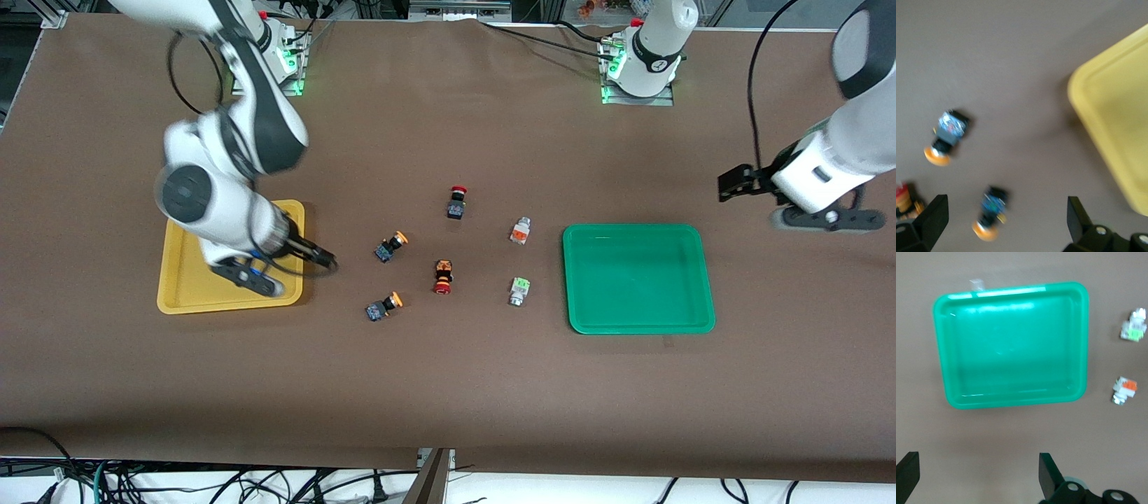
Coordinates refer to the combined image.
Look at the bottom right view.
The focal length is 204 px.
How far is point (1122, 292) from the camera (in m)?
0.441
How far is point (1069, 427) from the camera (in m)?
0.541
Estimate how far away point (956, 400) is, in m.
0.498
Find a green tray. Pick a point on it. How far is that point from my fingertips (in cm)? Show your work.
Where the fingertips would meet: pixel (979, 457), depth: about 16.4 cm
Green tray: pixel (1011, 346), depth: about 48.4 cm
Forward = object depth - fingertip depth = 48.4 - 16.4 = 32.0 cm
Right of the fingertips: about 5.6 cm
Down from the fingertips: about -14.2 cm
Straight-line distance = sqrt(forward^2 + right^2 + down^2) = sqrt(32.0^2 + 5.6^2 + (-14.2)^2) = 35.5 cm
